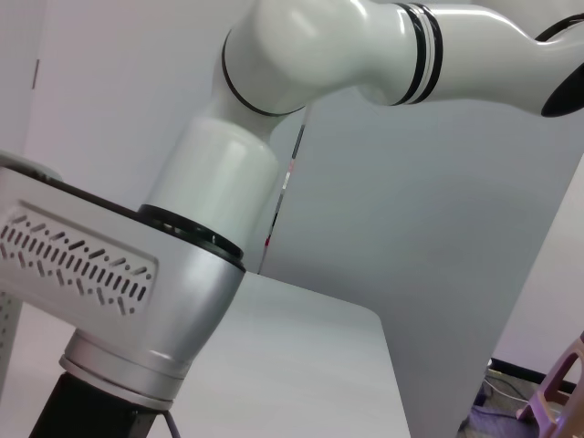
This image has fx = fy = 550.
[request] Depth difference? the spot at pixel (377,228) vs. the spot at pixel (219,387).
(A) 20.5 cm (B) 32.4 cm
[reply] B
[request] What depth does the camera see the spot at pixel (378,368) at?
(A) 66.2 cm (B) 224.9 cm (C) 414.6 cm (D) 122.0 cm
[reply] A
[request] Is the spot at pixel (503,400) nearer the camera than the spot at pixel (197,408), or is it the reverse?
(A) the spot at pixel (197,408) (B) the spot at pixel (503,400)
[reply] A
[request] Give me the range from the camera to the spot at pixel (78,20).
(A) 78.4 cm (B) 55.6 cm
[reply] A
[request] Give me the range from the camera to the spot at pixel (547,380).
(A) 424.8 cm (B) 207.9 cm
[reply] B
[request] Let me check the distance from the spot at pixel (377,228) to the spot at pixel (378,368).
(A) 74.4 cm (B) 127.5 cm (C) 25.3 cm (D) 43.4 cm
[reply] C
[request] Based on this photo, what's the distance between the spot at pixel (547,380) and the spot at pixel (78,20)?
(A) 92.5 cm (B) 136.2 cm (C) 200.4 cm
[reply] C
